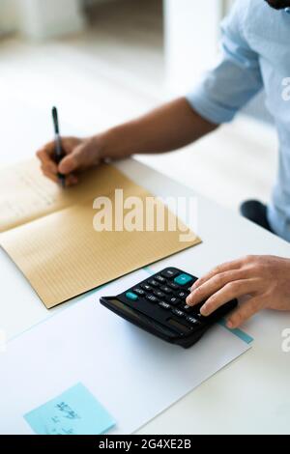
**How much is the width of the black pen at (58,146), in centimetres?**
0.8 centimetres

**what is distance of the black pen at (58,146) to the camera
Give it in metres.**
1.217 metres

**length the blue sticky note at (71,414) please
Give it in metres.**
0.086 metres

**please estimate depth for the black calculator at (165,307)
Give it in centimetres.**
93.7 centimetres

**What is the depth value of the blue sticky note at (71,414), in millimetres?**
866 millimetres

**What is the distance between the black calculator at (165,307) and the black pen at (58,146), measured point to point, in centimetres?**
37.9 centimetres

